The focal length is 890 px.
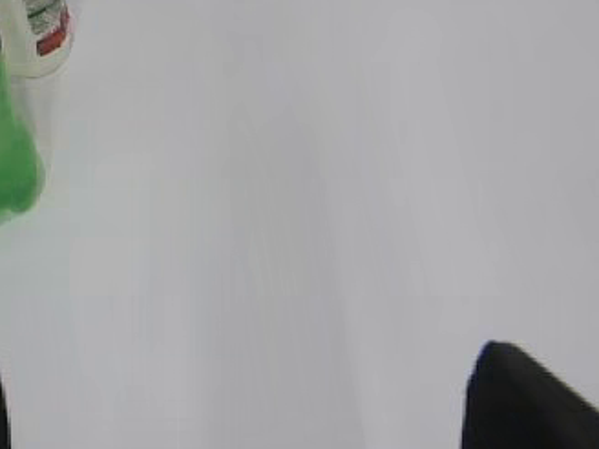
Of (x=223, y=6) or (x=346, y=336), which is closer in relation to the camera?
(x=346, y=336)

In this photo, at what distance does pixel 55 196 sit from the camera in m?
0.42

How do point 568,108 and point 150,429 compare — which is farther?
point 568,108

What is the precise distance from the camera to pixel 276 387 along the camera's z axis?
36.3 cm

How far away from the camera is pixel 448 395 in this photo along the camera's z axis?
0.36 m

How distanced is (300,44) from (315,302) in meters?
0.17

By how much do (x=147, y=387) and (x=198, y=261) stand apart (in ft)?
0.22

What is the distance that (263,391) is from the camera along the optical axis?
1.185 feet

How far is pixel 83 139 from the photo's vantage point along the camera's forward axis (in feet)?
1.46

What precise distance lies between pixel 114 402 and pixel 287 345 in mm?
75

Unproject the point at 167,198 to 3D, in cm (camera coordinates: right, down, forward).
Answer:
(-6.3, -1.3, 42.3)

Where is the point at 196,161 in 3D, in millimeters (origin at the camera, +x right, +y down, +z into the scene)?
(-51, -31, 438)

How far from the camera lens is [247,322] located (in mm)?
382

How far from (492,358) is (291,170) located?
32.4 centimetres

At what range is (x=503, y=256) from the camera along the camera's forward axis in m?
0.41

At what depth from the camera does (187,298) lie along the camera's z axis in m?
0.39

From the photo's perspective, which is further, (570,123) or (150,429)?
(570,123)

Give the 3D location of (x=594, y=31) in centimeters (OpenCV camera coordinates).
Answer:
(16.0, -10.5, 50.2)

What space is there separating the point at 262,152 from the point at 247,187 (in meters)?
0.02

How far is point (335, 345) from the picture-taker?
375mm

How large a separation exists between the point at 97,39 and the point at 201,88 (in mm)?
72
